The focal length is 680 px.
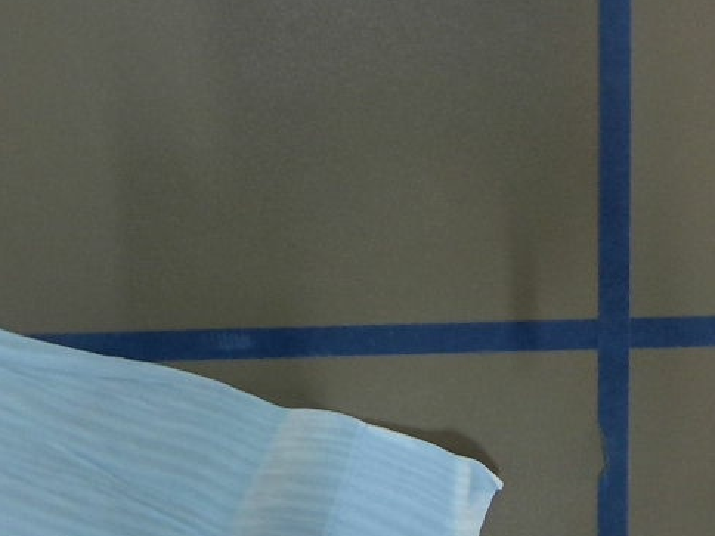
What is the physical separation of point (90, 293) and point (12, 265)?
0.087 feet

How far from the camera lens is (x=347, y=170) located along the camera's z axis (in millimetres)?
216

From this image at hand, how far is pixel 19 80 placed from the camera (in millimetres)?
212

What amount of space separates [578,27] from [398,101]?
0.199 ft

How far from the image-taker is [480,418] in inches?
8.85

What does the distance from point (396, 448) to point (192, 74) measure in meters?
0.135

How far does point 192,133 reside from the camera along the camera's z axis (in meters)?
0.214

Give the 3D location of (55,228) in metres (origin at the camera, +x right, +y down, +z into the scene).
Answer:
(-0.096, -0.013, 0.217)

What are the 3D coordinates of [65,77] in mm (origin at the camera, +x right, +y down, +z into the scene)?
(-92, -60, 212)

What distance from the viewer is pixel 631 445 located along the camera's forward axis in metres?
0.225

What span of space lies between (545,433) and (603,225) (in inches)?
2.76

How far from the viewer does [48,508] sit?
0.224m

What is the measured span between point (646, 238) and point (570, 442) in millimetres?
70

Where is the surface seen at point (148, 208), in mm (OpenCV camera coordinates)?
(-67, -19, 217)

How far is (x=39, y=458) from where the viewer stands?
0.222 m

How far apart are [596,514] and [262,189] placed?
0.153 m

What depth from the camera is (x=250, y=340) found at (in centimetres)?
22.1

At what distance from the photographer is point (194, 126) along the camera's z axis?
21.4 cm
